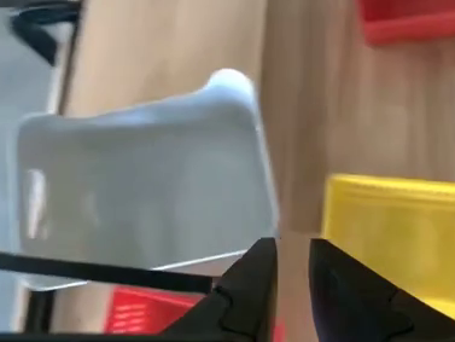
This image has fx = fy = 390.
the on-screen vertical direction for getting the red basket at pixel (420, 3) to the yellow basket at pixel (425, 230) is down
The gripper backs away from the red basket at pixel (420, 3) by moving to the left.
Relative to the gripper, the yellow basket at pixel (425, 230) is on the right.
